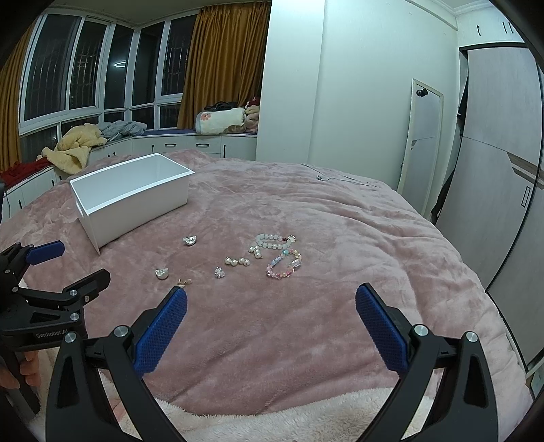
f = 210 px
[request] Depth order question: does point (345, 258) come after point (239, 122) going away from the camera? Yes or no?
[reply] no
[request] Depth order question: does point (369, 206) come after point (422, 256) going away from the camera? Yes or no?
[reply] yes
[request] Depth order question: does point (110, 116) come after point (364, 263) going away from the camera? Yes or no?
[reply] yes
[request] Depth to point (311, 126), please. Answer in m. Reply in plain English.
[reply] Estimated at 1.357 metres.
